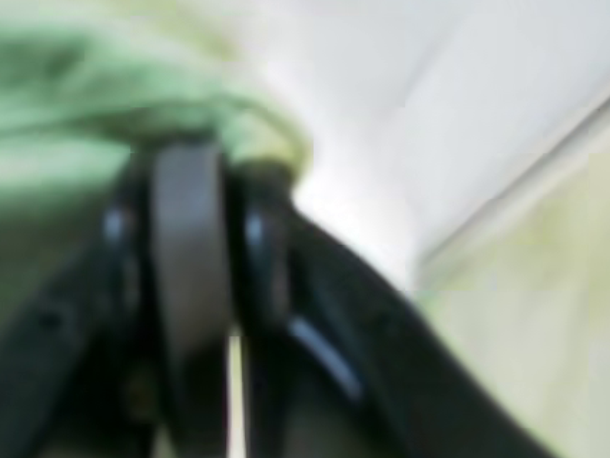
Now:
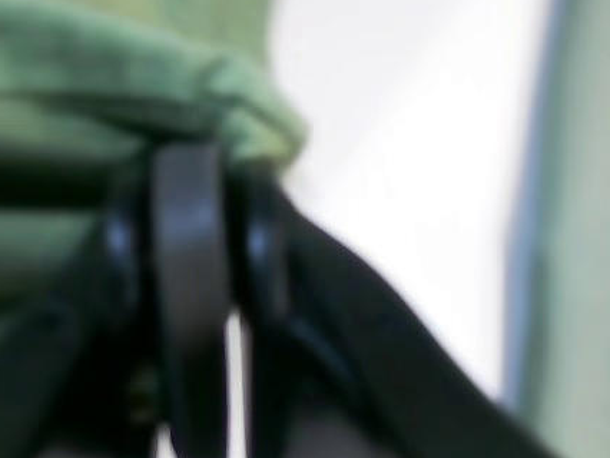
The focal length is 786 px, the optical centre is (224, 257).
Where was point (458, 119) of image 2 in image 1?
out of view
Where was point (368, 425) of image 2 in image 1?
on the gripper
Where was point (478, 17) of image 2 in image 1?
out of view
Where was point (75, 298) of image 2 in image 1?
on the gripper
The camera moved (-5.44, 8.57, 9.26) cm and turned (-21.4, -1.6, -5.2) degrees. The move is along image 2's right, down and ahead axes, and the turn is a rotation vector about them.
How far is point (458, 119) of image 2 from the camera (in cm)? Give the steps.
Match in image 1: out of view, so can't triangulate
Estimated depth ≈ 27.1 cm
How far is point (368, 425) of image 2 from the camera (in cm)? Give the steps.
Match in image 1: it moves with the camera, so can't triangulate
Estimated depth ≈ 7.3 cm
